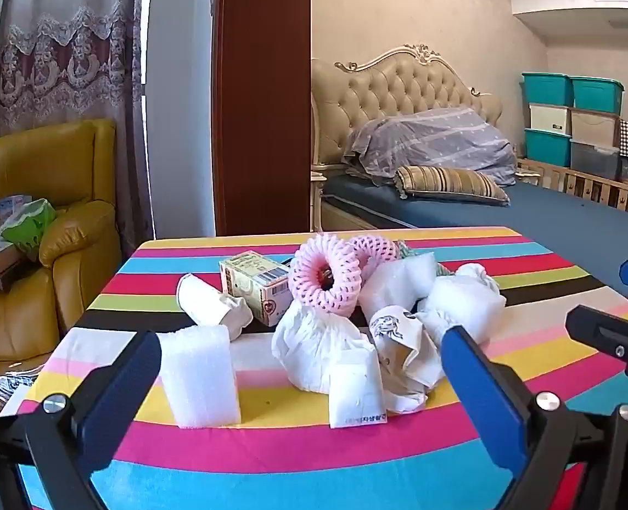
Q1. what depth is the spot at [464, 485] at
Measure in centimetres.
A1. Approximately 17.7 centimetres.

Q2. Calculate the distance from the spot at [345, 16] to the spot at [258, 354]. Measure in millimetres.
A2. Around 2466 millimetres, point to point.

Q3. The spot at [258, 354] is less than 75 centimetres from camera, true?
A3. yes

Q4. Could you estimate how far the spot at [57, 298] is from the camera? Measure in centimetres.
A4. Approximately 90.0 centimetres.

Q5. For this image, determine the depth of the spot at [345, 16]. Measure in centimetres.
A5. 198.4 centimetres or so.

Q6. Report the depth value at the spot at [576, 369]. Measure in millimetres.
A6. Approximately 258 millimetres.

